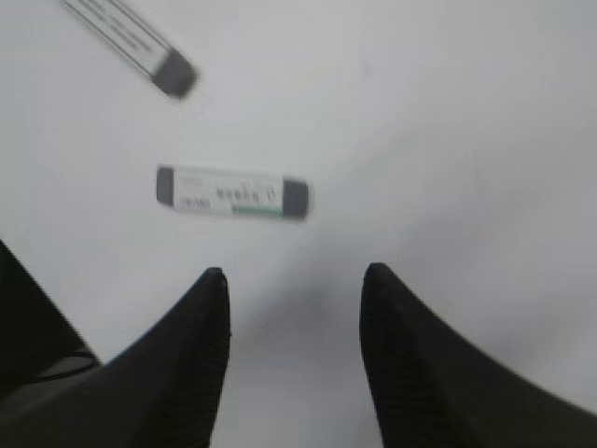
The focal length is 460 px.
* **spatial distance the point at (298, 99) to the point at (76, 67) (m):** 0.089
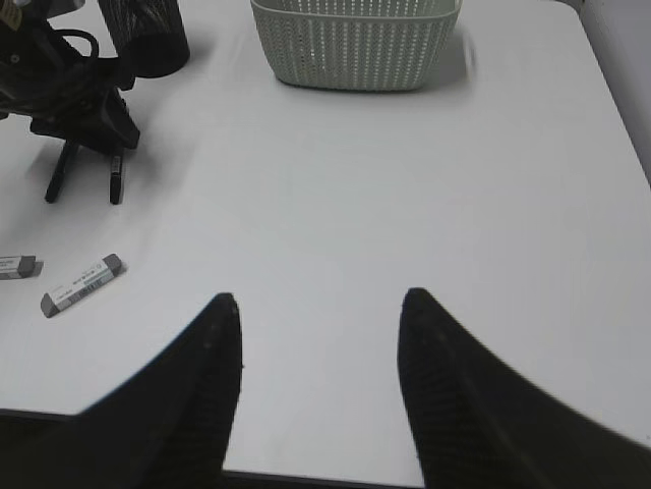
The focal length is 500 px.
* **spatial distance the point at (258, 256) to the point at (628, 425) (m):** 0.275
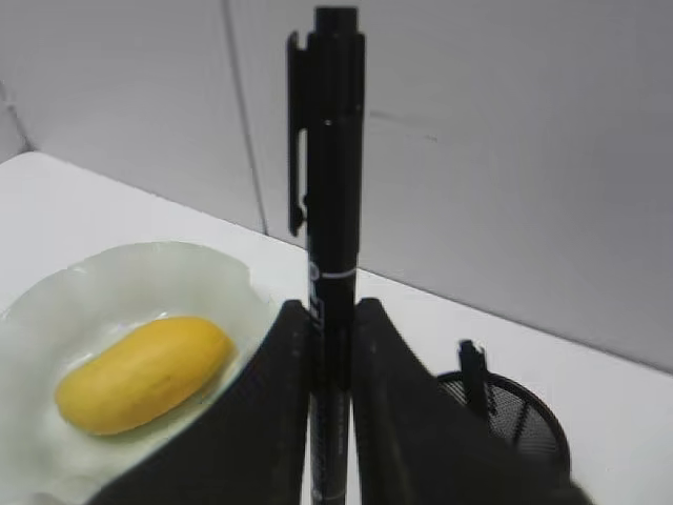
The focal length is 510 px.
* **spatial distance the point at (389, 183) to the point at (44, 196) (m):** 0.420
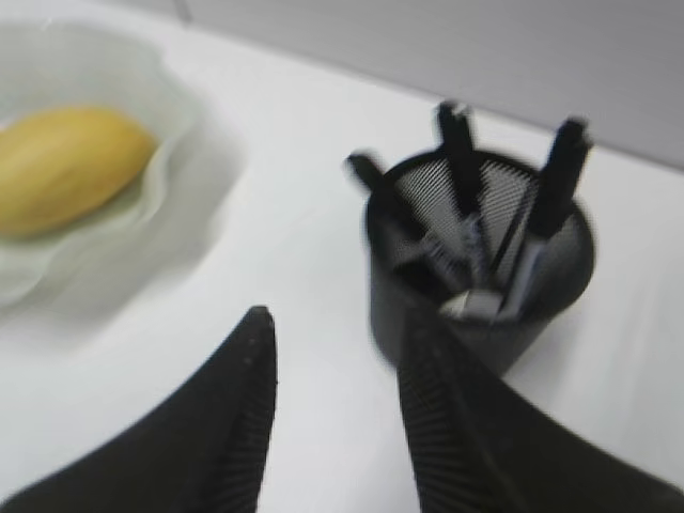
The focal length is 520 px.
* **spatial distance the point at (546, 247) to the point at (138, 430) (m):** 0.151
